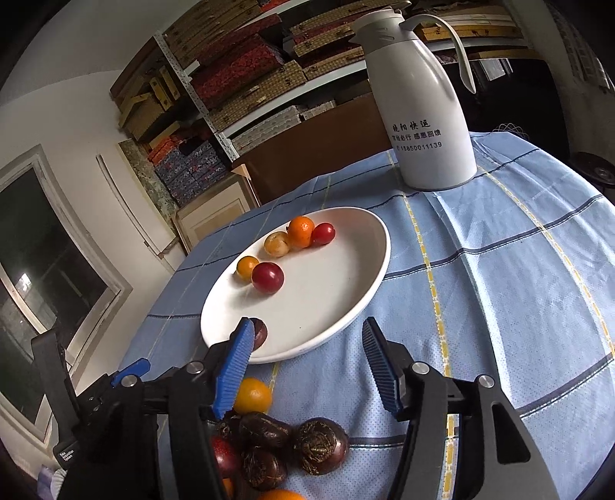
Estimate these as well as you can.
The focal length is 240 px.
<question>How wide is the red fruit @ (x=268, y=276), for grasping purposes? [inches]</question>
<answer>1.6</answer>
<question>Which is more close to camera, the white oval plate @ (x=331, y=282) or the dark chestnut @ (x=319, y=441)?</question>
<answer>dark chestnut</answer>
